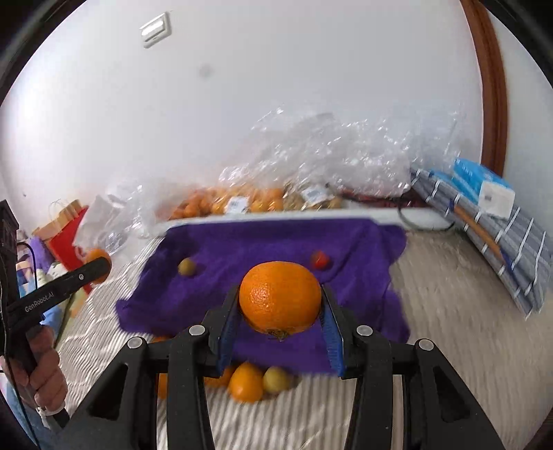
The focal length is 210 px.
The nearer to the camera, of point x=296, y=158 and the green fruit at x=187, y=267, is the green fruit at x=187, y=267.
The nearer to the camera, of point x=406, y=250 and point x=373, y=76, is point x=406, y=250.
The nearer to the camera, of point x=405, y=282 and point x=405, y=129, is point x=405, y=282.
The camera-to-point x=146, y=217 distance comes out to 37.2 cm.
